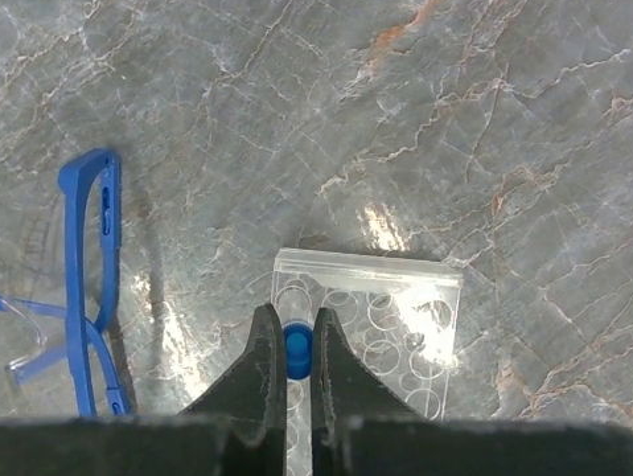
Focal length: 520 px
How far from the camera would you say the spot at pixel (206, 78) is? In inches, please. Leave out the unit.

9.1

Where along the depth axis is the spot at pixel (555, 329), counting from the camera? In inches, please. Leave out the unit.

9.5

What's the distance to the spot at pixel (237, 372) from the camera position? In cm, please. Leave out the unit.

9.7

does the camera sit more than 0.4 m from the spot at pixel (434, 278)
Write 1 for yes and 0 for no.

0

